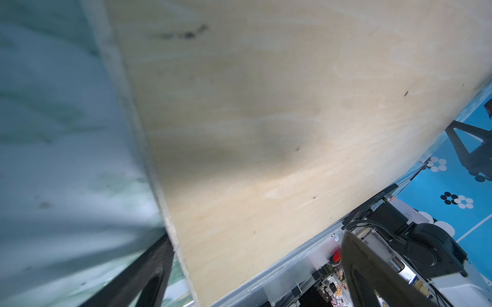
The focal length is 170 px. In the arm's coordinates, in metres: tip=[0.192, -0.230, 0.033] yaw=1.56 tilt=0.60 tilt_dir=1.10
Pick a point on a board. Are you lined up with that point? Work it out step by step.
Board: pixel (266, 133)
Where the gripper would land, going straight down: (239, 215)
Gap right in the image ≈ 0.015 m
Gap up in the image ≈ 0.055 m
Image right, in the arm's axes = (cos(yaw), sin(yaw)) = (cos(1.56), sin(1.56)) = (0.011, 1.000)
Image up, in the arm's axes = (-sin(yaw), cos(yaw)) = (-1.000, 0.011)
Move = gap right × image right + gap up × image up = 0.015 × (0.011, 1.000) + 0.055 × (-1.000, 0.011) = (-0.055, 0.016) m
Goal = tip + move = (0.192, -0.230) + (-0.055, 0.016) = (0.137, -0.214) m
Distance to move = √((-0.055)² + 0.016²) = 0.057 m
Lined up (within 0.02 m)? 0.057 ≥ 0.02, so no
